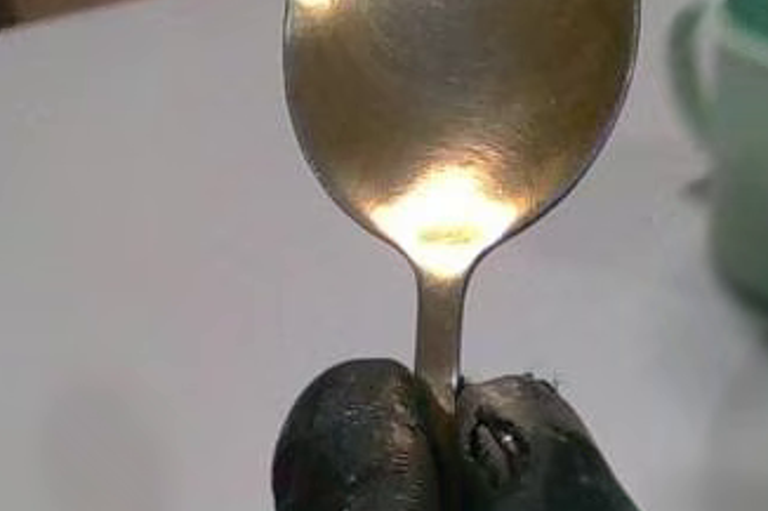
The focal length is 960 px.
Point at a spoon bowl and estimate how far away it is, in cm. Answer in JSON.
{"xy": [462, 1], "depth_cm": 11.8}
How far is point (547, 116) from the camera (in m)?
0.12
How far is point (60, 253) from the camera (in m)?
0.38
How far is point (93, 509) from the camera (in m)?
0.27
